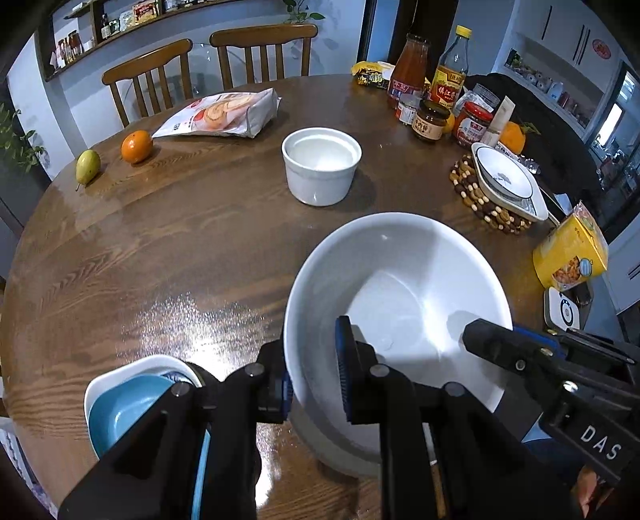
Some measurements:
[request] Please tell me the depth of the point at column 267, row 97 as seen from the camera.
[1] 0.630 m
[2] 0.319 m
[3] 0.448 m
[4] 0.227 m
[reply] 2
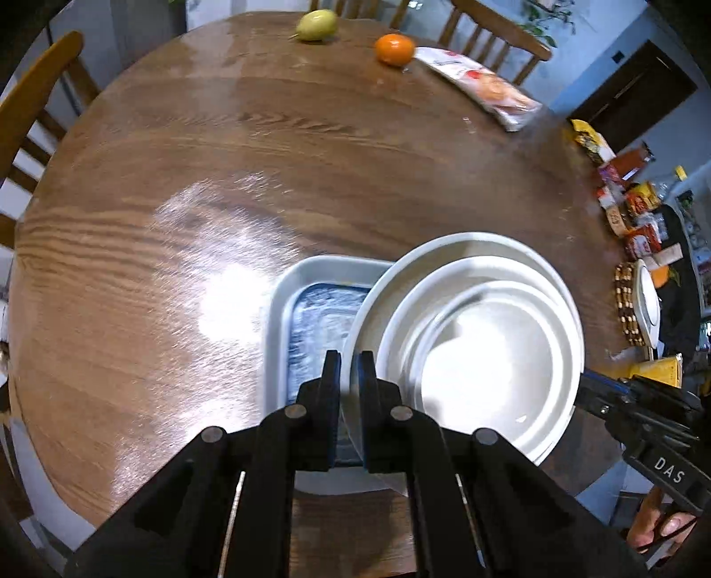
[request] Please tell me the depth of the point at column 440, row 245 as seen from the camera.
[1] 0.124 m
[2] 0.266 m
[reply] 1
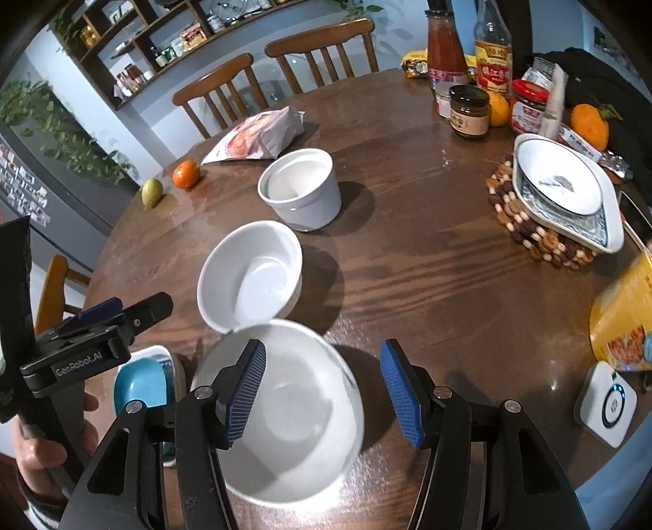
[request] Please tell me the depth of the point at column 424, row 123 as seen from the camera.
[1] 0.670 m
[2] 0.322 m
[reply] 2
